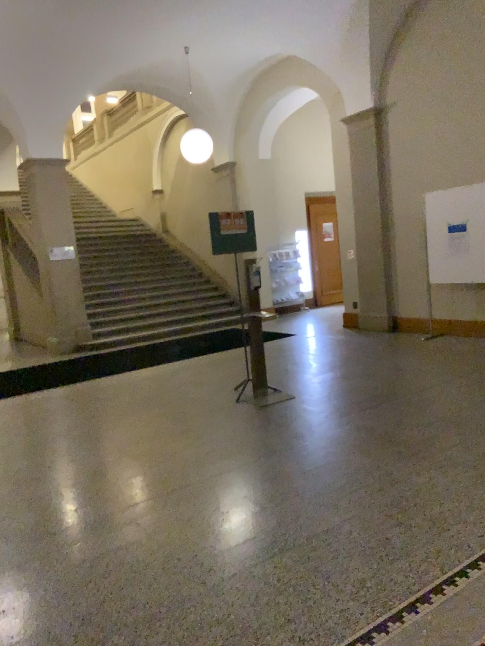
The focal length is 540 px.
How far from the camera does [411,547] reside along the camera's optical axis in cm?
241

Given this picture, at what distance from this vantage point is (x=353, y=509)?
281 cm

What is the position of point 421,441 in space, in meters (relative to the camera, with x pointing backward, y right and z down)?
(-3.62, 1.21, 0.84)

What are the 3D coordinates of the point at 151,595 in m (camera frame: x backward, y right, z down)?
(-2.24, -0.37, 1.16)

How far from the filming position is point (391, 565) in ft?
7.50

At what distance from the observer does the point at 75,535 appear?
282cm

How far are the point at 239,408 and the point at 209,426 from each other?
48cm

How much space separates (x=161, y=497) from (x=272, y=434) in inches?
46.2

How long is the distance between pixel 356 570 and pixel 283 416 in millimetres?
2226

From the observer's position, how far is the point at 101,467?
375cm

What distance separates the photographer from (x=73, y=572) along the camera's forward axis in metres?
2.46

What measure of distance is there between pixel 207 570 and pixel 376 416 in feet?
7.27

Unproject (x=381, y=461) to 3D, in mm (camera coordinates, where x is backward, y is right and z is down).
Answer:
(-3373, 876, 913)

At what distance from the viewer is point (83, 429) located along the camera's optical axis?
470cm

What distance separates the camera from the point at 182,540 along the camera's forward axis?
2.67 meters

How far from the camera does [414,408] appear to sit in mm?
4266

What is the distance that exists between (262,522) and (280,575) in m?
0.48
